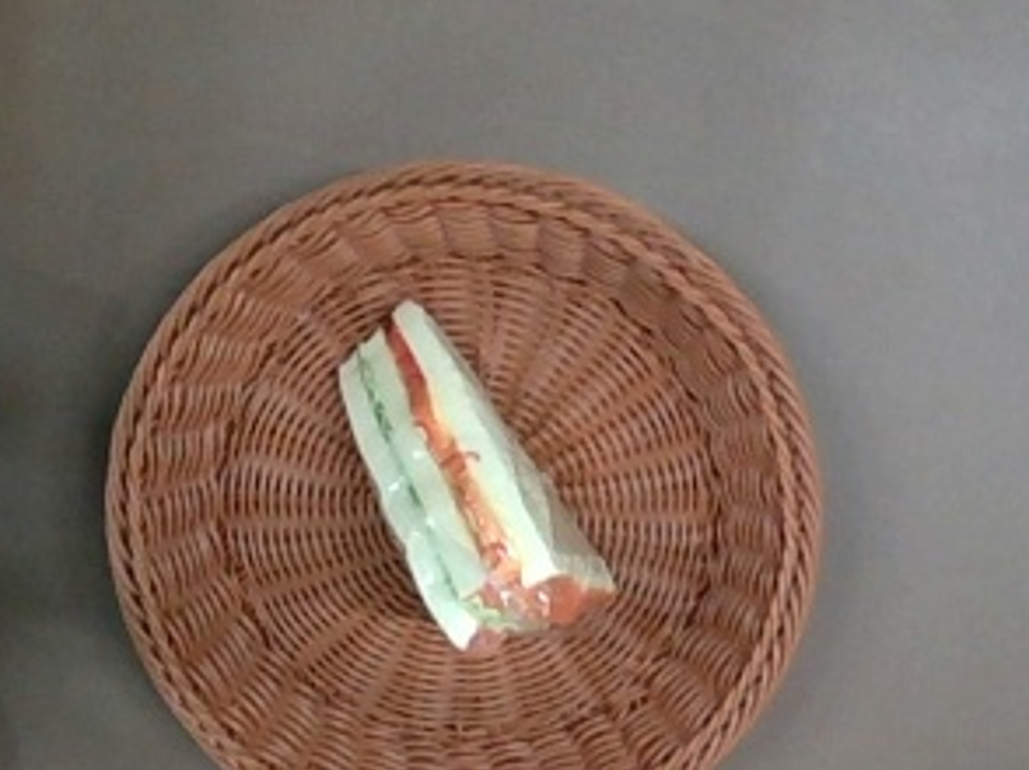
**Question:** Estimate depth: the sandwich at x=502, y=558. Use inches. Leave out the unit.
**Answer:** 19.2

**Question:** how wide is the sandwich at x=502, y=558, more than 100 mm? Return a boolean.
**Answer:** false

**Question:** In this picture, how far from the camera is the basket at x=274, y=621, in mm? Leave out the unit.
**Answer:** 609

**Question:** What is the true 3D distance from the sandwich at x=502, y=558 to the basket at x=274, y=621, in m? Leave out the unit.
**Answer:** 0.163

